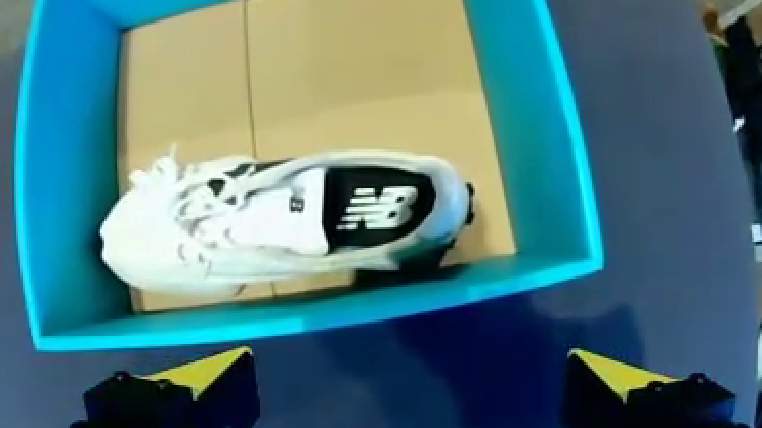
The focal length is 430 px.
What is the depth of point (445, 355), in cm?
35.6
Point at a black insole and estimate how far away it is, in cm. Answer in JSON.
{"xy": [375, 203], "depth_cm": 31.6}
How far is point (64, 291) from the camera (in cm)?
23.7
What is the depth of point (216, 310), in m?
0.30
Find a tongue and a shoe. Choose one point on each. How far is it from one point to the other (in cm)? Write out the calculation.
Tongue: pixel (281, 218), depth ≈ 25.1 cm
Shoe: pixel (216, 228), depth ≈ 26.0 cm
Offset across the image ≈ 5.0 cm
Depth offset = 26.0 - 25.1 = 0.9 cm
Straight-line distance = √(offset across the image² + depth offset²) = √(5.0² + 0.9²) = 5.1 cm
